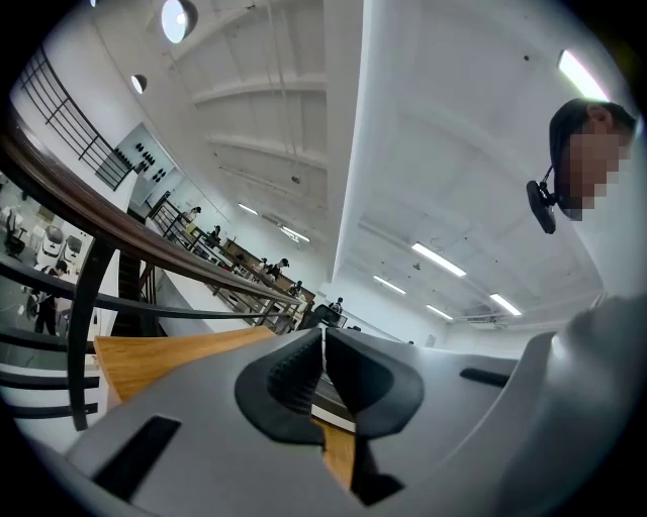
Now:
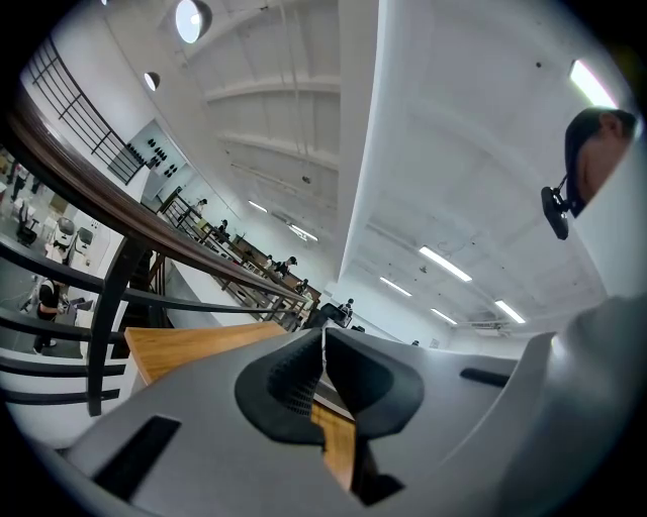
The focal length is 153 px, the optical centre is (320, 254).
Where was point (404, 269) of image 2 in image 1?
[398, 266]
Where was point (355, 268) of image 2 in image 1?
[348, 267]
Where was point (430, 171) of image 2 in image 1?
[420, 167]
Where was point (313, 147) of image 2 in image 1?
[302, 147]
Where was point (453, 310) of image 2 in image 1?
[448, 305]
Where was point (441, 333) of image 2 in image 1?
[437, 329]
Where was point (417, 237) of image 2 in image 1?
[409, 235]
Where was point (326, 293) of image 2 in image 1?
[320, 294]
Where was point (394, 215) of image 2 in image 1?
[386, 213]
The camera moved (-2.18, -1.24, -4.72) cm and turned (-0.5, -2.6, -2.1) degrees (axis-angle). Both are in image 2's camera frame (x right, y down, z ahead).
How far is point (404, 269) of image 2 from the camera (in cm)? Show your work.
Match in image 1: (398, 266)
Lens distortion: too large to triangulate
Depth ~ 439.3 cm
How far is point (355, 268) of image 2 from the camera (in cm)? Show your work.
Match in image 1: (348, 267)
Lens distortion: small
Without the rotation = (348, 267) rotated by (0.5, 2.6, 2.1) degrees = (355, 267)
Shift in y = 267 - 268 = -1 px, too small to triangulate
Depth ~ 563.2 cm
